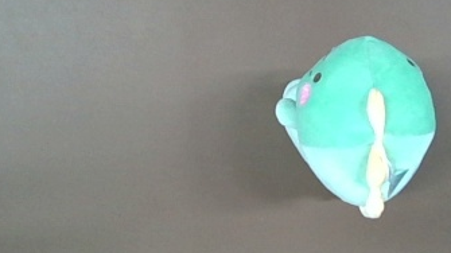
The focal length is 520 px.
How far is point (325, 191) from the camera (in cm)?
54.9
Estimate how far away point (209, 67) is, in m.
0.54
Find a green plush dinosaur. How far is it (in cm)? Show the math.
Location: (357, 116)
Edges: (313, 170), (417, 66)
Size in pixels = sqrt((417 - 313)**2 + (170 - 66)**2) = 147 px
Real size ~ 10.8 cm
Distance = focal length * real size / size in pixels = 520 * 10.8 / 147 = 38.2 cm
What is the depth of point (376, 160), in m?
0.36
